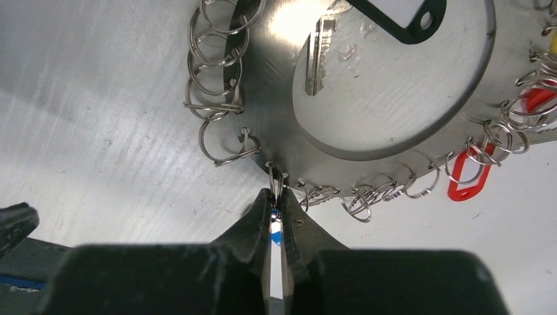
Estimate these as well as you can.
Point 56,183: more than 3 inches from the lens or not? Yes.
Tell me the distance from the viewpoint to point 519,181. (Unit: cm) Approximately 19 centimeters.
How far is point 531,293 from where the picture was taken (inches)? Maybe 12 inches.
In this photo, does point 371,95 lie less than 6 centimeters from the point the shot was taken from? No.
